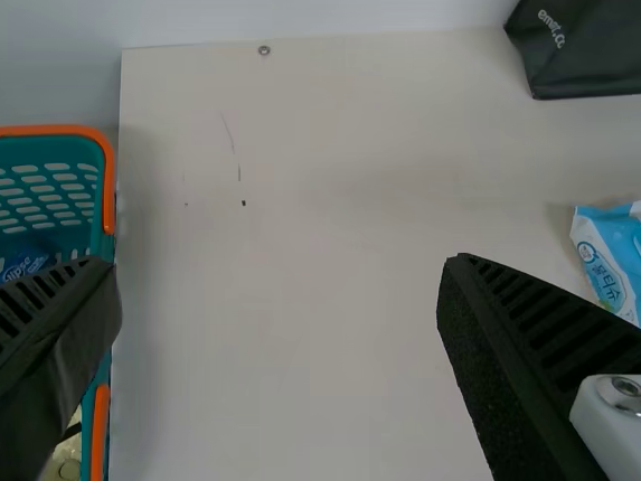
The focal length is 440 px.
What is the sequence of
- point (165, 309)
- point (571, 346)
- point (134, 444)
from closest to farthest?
point (571, 346) < point (134, 444) < point (165, 309)

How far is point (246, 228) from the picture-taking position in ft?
1.417

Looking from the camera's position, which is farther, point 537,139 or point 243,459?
point 537,139

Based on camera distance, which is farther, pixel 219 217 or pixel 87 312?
pixel 219 217

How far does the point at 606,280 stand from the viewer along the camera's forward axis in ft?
1.369

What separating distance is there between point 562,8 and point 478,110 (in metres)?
0.131

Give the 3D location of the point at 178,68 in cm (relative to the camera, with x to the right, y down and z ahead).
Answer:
(-16.7, -20.1, 49.9)

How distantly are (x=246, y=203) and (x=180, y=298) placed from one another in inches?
4.48

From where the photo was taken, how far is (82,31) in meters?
0.472

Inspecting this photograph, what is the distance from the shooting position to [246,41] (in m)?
0.523

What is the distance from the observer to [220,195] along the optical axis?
44.3 cm

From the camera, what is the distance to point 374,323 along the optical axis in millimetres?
406

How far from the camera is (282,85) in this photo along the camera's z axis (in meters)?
0.502

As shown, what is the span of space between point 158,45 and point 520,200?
452 millimetres

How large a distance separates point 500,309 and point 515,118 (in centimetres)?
48.7

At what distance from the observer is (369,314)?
0.409 meters

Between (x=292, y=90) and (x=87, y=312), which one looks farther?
(x=292, y=90)

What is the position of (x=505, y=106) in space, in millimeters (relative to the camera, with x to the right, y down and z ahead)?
(219, -159, 516)

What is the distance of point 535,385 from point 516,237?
0.414m

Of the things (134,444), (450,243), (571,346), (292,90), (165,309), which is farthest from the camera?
(292,90)

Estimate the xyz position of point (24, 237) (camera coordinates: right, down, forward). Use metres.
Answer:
(-0.375, -0.003, 0.538)

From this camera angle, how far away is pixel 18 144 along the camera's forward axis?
410 millimetres

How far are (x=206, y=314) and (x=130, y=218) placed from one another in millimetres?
127
